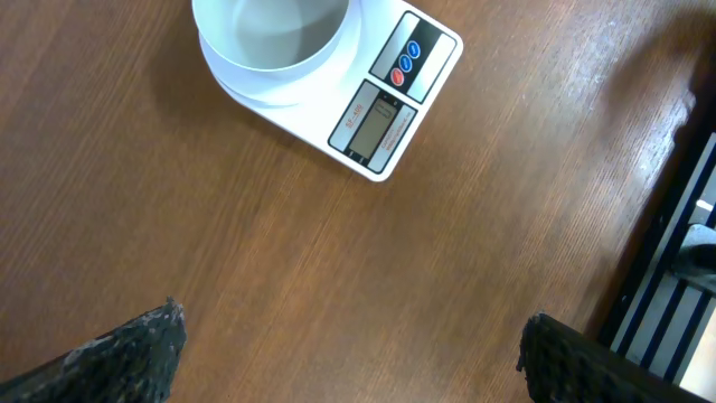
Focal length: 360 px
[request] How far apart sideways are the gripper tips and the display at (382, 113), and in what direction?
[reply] Best guess: 21mm to the right.
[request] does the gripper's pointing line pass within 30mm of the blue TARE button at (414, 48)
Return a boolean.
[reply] False
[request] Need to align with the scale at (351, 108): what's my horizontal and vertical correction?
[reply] The offset is 6mm to the left and 5mm up.
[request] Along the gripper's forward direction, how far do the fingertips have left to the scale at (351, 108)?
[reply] 254mm.
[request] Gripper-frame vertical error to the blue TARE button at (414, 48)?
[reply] The gripper's vertical error to the blue TARE button at (414, 48), expressed in its own frame, is 52mm up.
